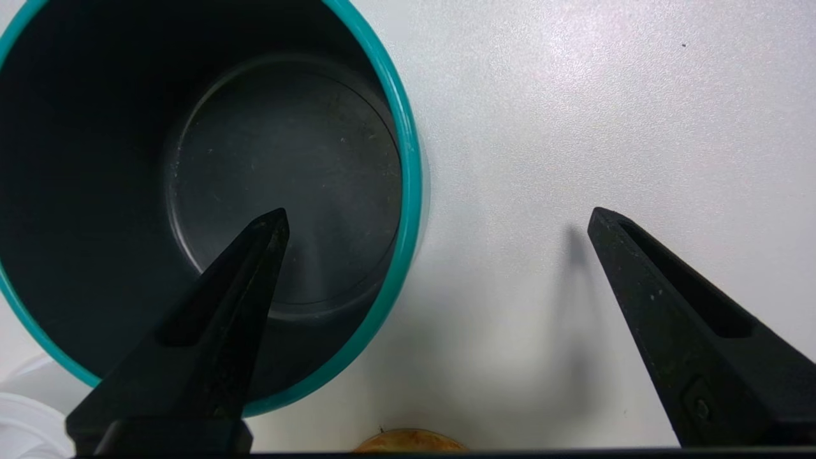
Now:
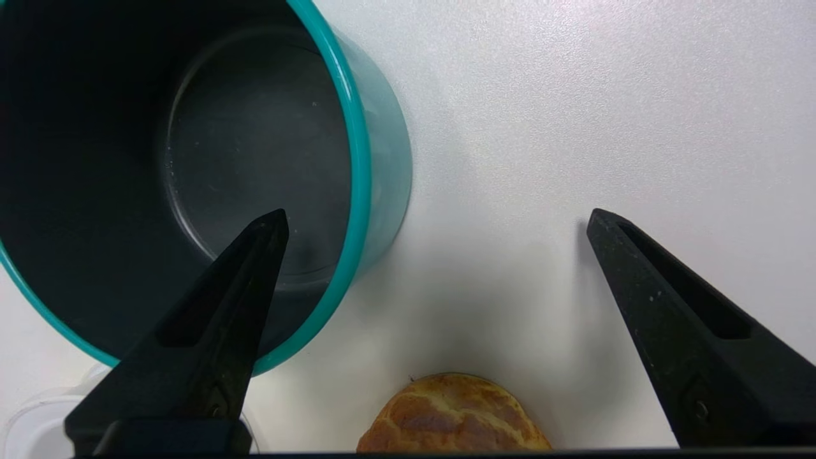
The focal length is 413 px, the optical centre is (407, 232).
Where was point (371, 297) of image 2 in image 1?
hidden
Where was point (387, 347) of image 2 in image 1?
[362, 392]
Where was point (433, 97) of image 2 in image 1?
[460, 160]
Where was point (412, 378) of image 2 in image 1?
[382, 429]
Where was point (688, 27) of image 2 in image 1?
[700, 152]
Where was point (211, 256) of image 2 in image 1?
[200, 268]
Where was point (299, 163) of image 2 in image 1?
[312, 193]
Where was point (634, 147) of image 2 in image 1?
hidden
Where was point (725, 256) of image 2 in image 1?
hidden
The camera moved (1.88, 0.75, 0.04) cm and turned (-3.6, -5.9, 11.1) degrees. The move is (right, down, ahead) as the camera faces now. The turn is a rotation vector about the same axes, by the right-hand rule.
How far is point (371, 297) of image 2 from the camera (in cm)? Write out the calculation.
Same point in image 1: hidden, so can't triangulate
Estimated depth: about 16.7 cm
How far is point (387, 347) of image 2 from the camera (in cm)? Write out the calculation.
Same point in image 1: (362, 392)
Lens distortion: small
With the camera's turn undone = (362, 392) rotated by (3.6, 5.9, -11.1) degrees = (433, 364)
Parallax in x = 433 - 387 = 46 px
Pixels from centre = 433 - 407 = 26 px
Depth = (focal length * move right - pixels from centre * move ahead) / parallax = (413 * 1.88 - 26 * 0.04) / 46 = (776.44 - 1.04) / 46 = 775.4 / 46 = 16.9 cm
